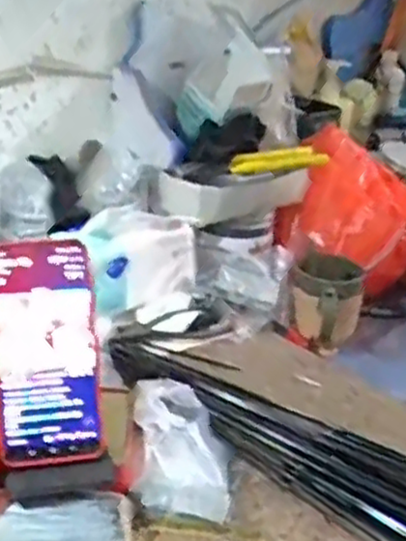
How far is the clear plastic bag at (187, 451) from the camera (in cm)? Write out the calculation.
Opposite edges: (181, 383), (181, 514)
Actual span: about 10.6 cm
Apparent span = 514 - 383 = 131 px
Focal length: about 740 px
Depth = focal length * actual span / apparent span = 740 * 10.6 / 131 = 59.9 cm
